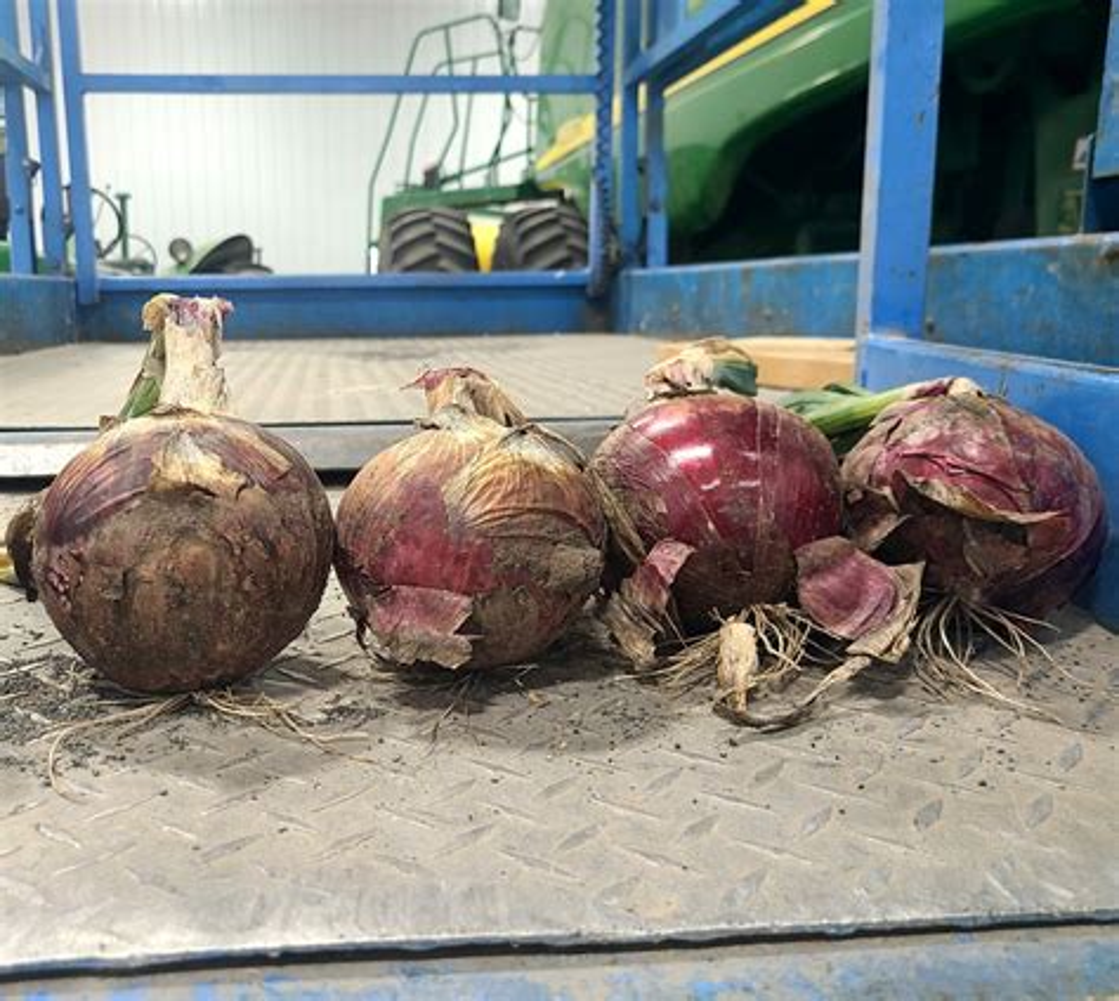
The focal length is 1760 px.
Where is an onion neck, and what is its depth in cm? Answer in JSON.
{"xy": [180, 357], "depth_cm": 62.2}
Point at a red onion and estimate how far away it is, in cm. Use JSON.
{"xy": [180, 527], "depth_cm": 58.5}
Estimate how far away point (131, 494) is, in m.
0.586
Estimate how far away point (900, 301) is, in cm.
80.9
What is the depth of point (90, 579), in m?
0.586
